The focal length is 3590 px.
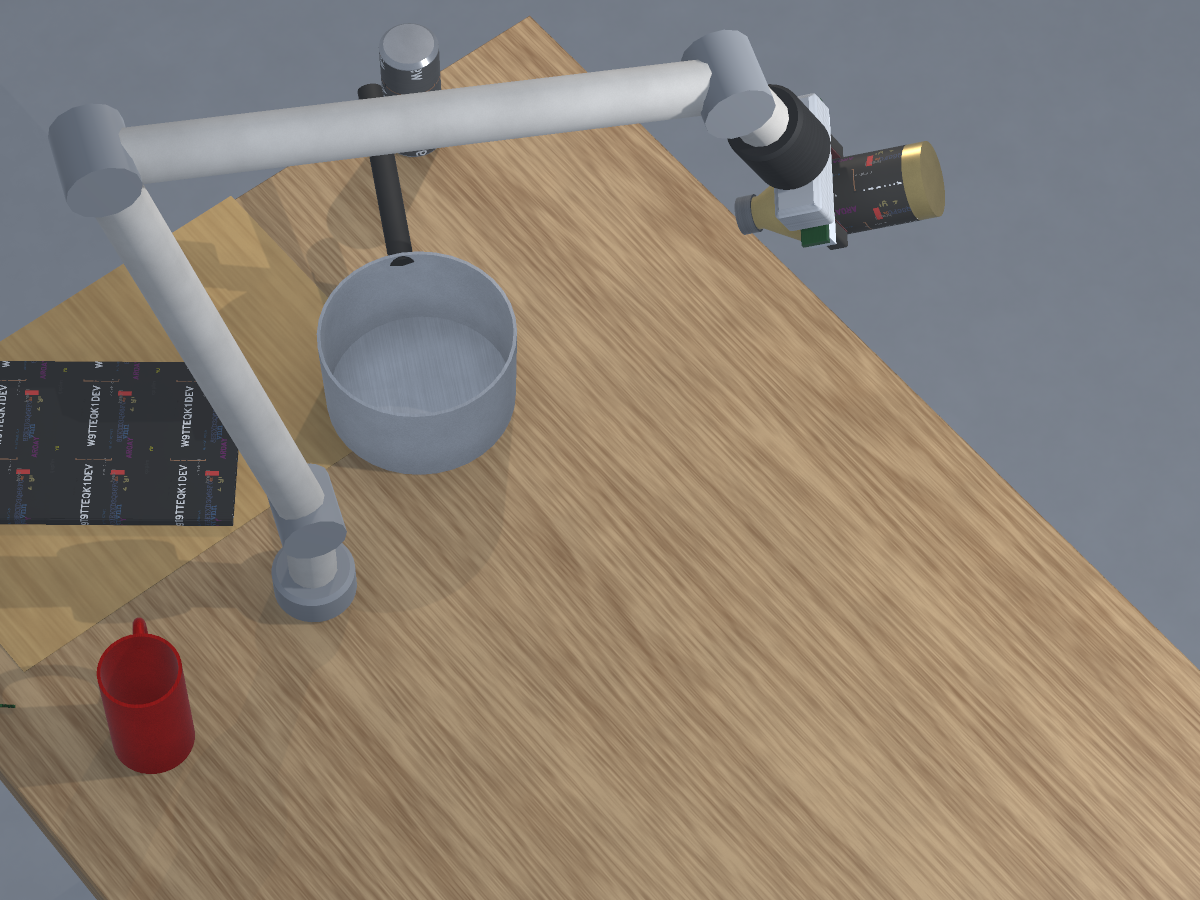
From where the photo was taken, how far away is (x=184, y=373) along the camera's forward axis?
123.12 inches

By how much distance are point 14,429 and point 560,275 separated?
0.500 metres

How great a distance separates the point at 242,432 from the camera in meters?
2.760

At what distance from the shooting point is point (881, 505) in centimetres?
307.0

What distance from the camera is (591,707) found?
2.964m

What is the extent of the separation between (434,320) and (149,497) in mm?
303

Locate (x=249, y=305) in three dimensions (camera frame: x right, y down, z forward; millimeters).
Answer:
(-310, -128, 3177)

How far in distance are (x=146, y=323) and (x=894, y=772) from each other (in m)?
0.778

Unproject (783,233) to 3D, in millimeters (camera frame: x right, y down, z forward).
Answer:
(142, -168, 2784)

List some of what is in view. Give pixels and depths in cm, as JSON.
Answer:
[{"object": "pot", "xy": [416, 349], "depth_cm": 314.8}]

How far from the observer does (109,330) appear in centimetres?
316.3

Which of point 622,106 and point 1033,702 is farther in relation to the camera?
point 1033,702

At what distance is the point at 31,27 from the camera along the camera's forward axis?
4.277m

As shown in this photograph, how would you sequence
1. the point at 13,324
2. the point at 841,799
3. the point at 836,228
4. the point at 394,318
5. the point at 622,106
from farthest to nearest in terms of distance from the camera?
1. the point at 13,324
2. the point at 394,318
3. the point at 841,799
4. the point at 836,228
5. the point at 622,106

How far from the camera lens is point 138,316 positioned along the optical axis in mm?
3171

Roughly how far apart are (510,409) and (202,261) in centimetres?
32.5

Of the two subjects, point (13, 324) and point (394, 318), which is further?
point (13, 324)

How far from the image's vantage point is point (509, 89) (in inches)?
99.39
